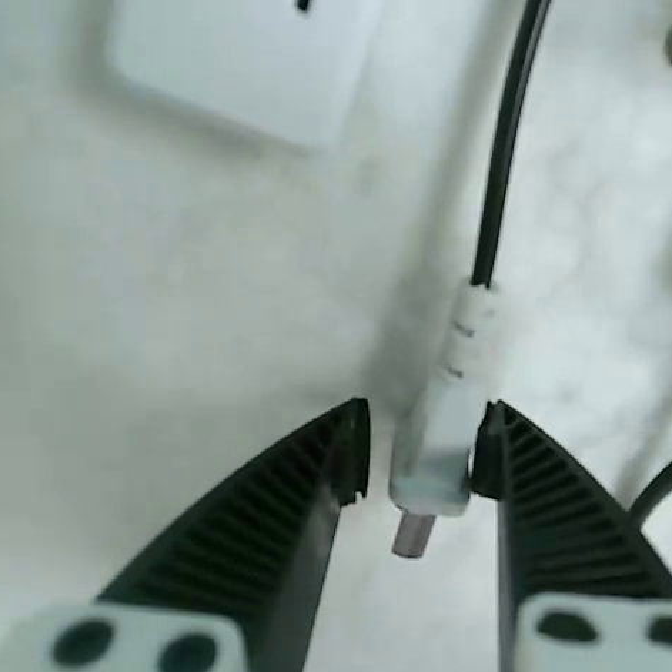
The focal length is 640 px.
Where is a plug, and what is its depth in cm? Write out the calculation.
Location: (435, 435)
Endpoints: (408, 414), (477, 428)
Span in the image = sqrt((477 - 408)**2 + (428 - 414)**2) = 70 px
Physical span ~ 1.3 cm
Depth = focal length * physical span / span in the image = 640 * 1.3 / 70 = 11.9 cm
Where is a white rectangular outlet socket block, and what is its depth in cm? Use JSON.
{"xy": [271, 67], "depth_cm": 8.2}
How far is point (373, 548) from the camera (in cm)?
14.5
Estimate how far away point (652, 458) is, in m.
0.133
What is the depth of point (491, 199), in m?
0.100
